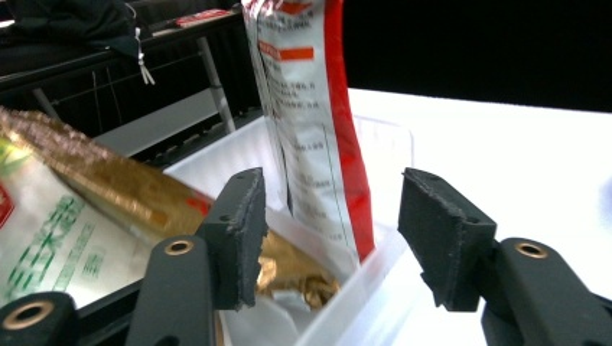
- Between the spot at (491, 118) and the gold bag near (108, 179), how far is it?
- ~409 mm
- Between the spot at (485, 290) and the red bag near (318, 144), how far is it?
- ~96 mm
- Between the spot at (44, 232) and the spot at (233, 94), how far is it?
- ~2138 mm
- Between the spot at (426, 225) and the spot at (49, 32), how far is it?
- ~1134 mm
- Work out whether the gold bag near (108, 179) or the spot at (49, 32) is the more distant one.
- the spot at (49, 32)
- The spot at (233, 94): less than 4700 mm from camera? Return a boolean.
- true
